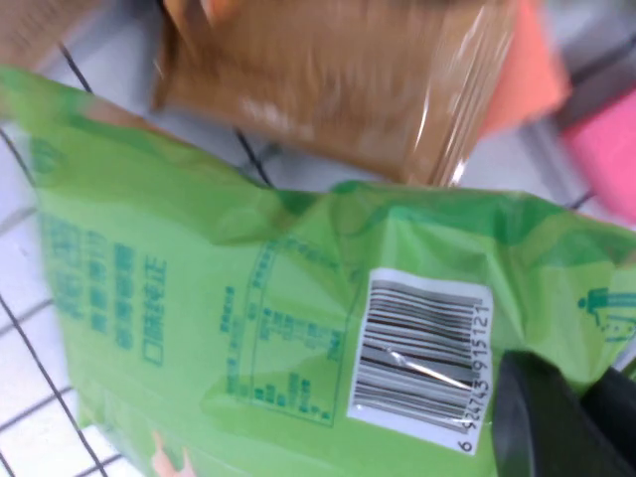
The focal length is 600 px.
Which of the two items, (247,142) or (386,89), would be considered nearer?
(386,89)

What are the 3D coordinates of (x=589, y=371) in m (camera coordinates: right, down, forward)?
(0.045, 0.021, 0.100)

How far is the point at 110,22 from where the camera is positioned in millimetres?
255

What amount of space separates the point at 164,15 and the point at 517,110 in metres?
0.146

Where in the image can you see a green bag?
(248,327)

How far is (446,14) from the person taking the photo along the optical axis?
18.8 cm

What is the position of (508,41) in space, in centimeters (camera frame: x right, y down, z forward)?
(6.0, -6.4, 18.8)

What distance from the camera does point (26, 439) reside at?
0.306m

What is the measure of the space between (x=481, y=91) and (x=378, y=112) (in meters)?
0.034

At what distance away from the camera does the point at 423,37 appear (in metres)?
0.191

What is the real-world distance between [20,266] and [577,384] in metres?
0.271

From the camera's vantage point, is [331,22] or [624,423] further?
[331,22]

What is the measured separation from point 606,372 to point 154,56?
0.219 meters

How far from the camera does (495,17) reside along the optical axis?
183mm

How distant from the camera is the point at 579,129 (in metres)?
0.219

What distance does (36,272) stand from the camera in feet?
0.966

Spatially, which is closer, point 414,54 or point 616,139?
point 414,54

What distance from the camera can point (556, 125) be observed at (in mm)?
228
